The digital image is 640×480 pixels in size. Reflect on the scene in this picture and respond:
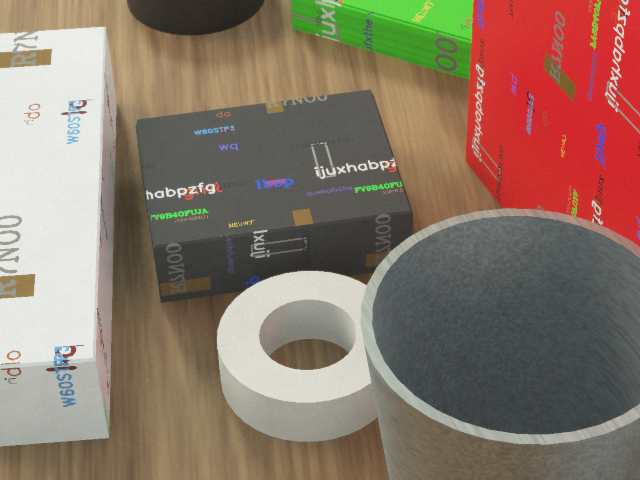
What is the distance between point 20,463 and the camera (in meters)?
0.51

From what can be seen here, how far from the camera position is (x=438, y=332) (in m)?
0.45

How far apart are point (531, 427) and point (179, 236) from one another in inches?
5.57

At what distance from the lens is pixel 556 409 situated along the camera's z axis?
1.535ft

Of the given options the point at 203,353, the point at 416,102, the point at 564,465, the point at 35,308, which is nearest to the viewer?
the point at 564,465

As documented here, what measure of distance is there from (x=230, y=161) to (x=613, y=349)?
7.17 inches

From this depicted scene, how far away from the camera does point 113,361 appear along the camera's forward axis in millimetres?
537

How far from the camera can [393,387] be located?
388mm

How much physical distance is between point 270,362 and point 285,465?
3.3 centimetres

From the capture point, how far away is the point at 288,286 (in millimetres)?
534

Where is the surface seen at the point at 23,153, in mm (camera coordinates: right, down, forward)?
(-105, -31, 560)

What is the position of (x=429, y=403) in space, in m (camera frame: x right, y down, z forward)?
(0.032, 0.048, 0.461)

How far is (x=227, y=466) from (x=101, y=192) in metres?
0.11

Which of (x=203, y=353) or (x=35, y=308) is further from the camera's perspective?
(x=203, y=353)

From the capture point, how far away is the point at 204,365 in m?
0.53

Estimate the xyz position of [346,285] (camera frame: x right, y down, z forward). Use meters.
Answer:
(0.009, 0.015, 0.534)

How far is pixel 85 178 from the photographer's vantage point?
0.55 meters

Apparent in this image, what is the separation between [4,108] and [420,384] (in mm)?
211

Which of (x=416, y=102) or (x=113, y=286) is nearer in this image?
(x=113, y=286)

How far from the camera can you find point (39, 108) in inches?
22.78

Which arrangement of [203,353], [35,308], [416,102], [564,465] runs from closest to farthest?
[564,465] < [35,308] < [203,353] < [416,102]
